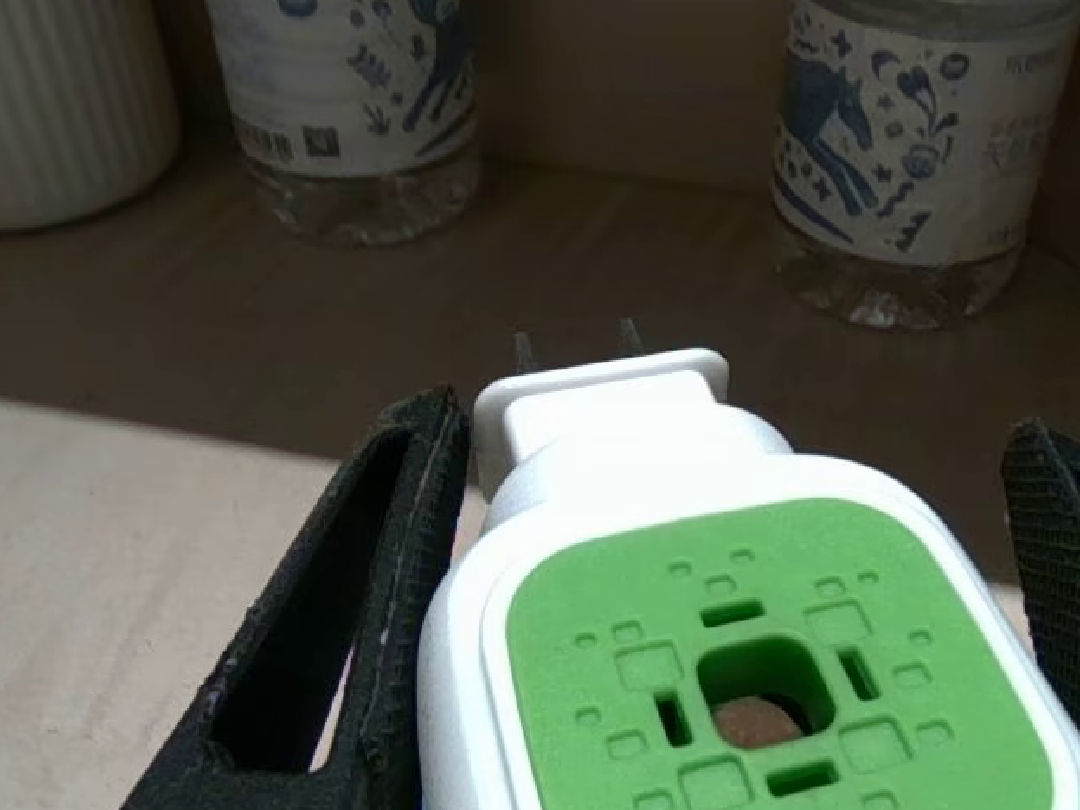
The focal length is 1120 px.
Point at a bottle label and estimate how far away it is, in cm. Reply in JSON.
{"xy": [340, 33], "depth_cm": 28.5}
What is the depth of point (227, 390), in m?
0.278
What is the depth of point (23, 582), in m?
0.232
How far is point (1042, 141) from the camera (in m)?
0.271
